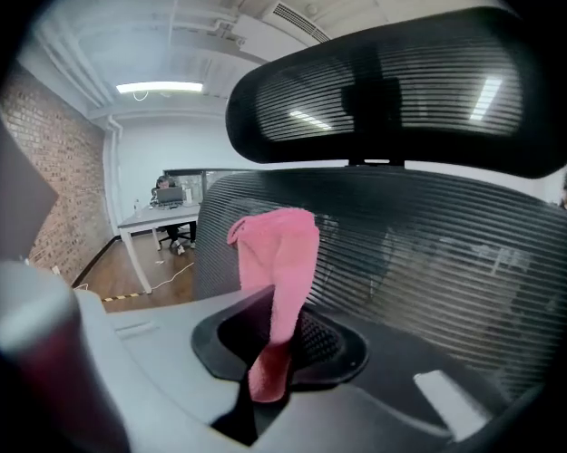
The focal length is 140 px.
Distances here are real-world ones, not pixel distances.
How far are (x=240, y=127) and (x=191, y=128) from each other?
11.406ft

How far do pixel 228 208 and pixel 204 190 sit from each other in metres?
3.44

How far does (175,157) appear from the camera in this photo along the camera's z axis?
226.3 cm

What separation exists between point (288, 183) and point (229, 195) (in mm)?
94

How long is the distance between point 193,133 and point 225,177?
3.42 metres

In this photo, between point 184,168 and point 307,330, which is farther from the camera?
point 184,168

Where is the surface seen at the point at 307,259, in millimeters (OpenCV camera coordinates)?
(16, 22, 89)

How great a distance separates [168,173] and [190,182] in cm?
52.8

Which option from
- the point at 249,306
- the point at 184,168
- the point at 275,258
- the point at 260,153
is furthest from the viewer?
the point at 184,168

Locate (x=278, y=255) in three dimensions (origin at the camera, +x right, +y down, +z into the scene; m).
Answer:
(-0.003, 0.020, 0.092)

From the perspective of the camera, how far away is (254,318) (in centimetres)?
7.4

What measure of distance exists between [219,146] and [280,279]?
358.0 centimetres

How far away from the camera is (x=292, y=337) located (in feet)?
0.30

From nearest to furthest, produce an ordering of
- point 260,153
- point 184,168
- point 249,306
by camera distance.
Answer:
1. point 249,306
2. point 260,153
3. point 184,168

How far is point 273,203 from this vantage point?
14.0cm

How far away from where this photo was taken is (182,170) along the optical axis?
8.222 ft

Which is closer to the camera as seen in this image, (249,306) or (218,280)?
(249,306)

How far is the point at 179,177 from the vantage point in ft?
8.24

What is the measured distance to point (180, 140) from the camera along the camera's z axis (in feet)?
7.24

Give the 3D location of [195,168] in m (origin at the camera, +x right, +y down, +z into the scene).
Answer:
(-1.970, -1.295, 2.605)

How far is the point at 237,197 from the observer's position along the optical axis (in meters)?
0.17

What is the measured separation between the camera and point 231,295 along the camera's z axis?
0.08 meters

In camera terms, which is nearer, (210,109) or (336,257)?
(336,257)
